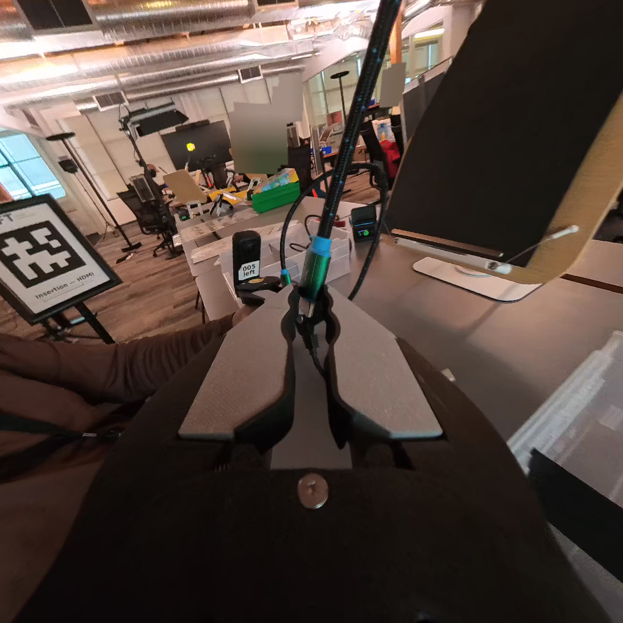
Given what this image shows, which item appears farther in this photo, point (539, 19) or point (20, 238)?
point (20, 238)

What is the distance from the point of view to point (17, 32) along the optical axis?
2.910 meters

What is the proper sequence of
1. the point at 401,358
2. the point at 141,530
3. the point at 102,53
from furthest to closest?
the point at 102,53, the point at 401,358, the point at 141,530

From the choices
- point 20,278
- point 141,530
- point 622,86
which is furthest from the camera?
point 20,278

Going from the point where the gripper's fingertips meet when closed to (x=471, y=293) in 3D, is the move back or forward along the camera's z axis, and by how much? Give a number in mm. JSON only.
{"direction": "forward", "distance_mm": 331}

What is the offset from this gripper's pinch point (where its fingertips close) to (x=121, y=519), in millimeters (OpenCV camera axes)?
(-35, 53, -104)

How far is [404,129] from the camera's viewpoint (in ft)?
3.217

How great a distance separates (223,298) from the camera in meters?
0.706

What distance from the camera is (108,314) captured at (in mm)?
2756

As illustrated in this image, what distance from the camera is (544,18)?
1.252ft

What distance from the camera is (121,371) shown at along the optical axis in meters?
0.474

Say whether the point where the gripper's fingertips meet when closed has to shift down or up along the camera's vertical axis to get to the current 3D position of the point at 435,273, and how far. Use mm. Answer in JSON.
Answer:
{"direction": "up", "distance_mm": 69}

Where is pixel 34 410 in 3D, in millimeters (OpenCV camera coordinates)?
(-351, 125, 331)

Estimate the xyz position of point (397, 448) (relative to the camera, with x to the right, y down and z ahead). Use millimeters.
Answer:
(20, 33, 62)

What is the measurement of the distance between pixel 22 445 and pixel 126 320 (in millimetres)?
2656

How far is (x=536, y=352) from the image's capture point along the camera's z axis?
354mm

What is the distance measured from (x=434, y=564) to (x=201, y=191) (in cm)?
214.4

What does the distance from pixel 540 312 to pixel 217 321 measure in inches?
21.11

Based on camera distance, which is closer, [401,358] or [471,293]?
[401,358]

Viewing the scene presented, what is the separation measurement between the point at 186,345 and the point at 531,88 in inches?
26.38

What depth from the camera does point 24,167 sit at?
16.279 feet

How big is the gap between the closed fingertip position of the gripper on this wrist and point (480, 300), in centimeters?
43.4

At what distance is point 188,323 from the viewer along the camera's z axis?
219.1cm

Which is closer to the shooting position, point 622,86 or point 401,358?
point 401,358

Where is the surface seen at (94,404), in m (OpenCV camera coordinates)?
(-0.388, 0.166, 0.467)

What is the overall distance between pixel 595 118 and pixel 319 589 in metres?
0.508

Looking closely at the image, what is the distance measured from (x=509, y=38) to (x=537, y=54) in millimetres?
74
